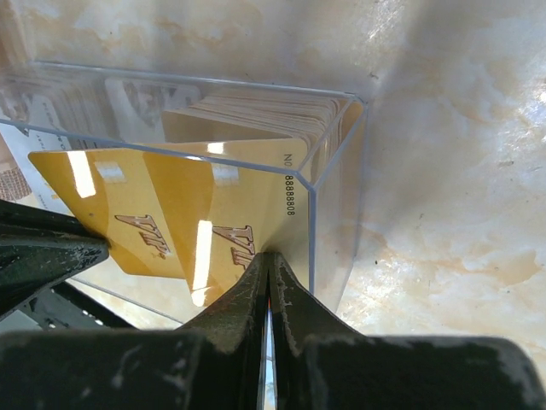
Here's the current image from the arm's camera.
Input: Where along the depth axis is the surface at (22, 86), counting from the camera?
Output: The depth is 0.174 metres.
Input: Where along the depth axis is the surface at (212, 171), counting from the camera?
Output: The depth is 0.121 metres.
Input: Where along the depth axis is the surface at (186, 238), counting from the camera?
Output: The depth is 0.148 metres.
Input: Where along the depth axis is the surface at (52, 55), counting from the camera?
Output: The depth is 0.198 metres.
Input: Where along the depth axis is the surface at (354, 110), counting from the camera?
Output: The depth is 0.137 metres.
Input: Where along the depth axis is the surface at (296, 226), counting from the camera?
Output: The depth is 0.133 metres.
